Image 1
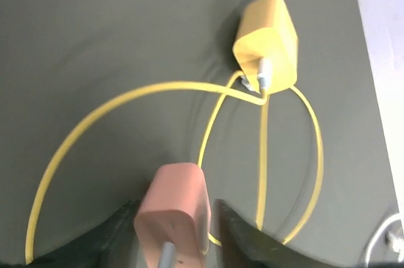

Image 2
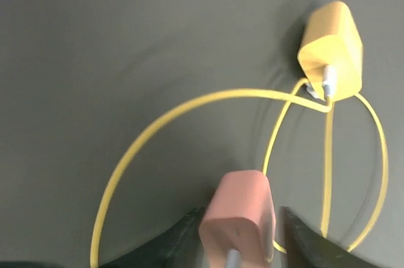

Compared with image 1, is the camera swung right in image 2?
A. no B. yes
A. no
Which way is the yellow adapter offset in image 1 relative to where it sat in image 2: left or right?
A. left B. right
A. left
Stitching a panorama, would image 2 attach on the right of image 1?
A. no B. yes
A. no
